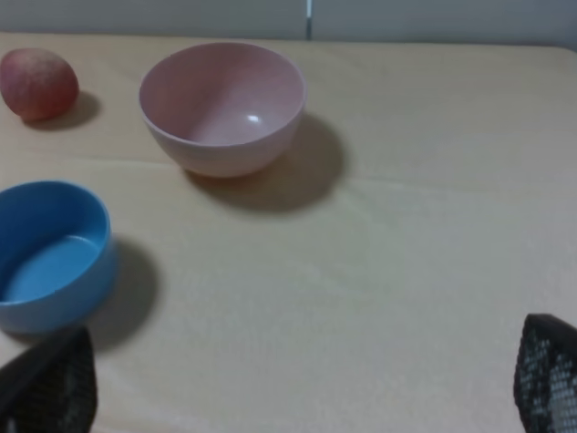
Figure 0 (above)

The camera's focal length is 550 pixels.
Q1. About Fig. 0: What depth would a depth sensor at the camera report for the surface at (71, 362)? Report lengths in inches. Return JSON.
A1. {"answer_in": 3.8}

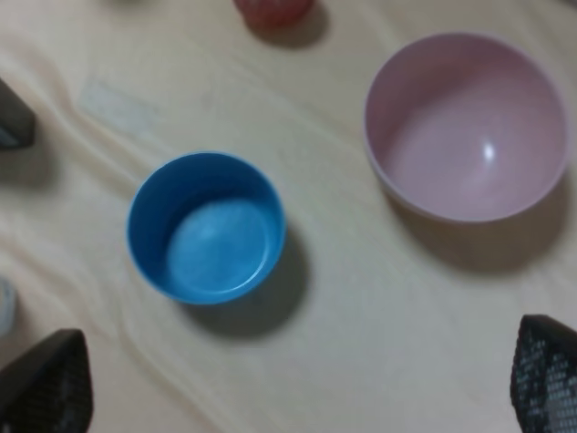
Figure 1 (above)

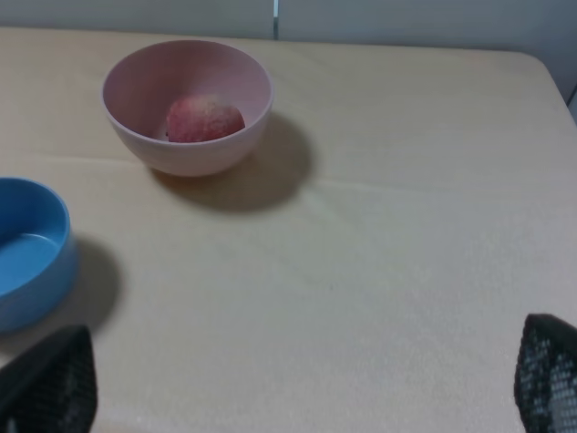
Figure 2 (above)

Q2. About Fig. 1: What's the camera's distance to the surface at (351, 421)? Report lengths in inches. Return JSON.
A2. {"answer_in": 16.2}

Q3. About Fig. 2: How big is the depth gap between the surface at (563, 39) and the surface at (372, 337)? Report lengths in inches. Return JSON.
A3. {"answer_in": 10.4}

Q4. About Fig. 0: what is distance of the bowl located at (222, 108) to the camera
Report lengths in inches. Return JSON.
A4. {"answer_in": 22.3}

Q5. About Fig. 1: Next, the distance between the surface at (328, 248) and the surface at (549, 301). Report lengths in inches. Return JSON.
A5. {"answer_in": 6.9}

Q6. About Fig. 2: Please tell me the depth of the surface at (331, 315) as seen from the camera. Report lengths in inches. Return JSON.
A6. {"answer_in": 16.8}

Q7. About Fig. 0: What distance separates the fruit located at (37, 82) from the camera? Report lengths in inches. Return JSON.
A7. {"answer_in": 21.0}

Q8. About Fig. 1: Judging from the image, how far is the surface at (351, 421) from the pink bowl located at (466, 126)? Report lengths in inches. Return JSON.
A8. {"answer_in": 10.0}

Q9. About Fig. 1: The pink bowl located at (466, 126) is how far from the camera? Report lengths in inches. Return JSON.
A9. {"answer_in": 18.4}

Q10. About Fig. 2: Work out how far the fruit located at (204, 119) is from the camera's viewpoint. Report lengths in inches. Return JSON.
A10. {"answer_in": 18.8}

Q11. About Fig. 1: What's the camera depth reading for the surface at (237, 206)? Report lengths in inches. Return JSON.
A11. {"answer_in": 17.8}

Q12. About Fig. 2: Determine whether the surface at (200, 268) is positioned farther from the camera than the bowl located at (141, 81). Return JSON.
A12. {"answer": false}

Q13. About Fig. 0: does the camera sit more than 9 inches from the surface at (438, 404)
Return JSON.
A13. {"answer": true}

